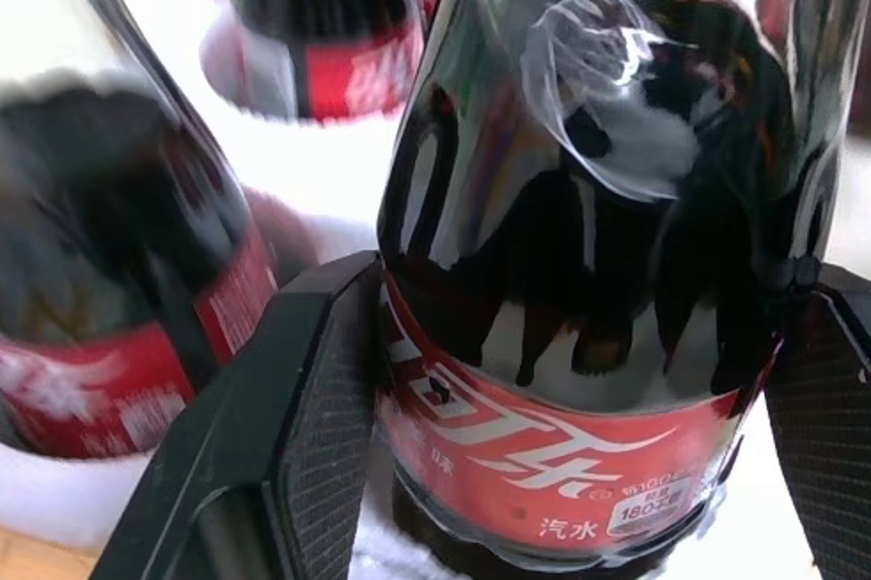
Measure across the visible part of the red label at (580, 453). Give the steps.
Actual size ~ 4.2 cm
Opposite edges: (392, 391), (705, 494)
Apparent size = sqrt((705 - 392)**2 + (494 - 391)**2) = 330 px
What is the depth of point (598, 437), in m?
0.074
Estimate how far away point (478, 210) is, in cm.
7.0
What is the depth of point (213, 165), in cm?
12.5
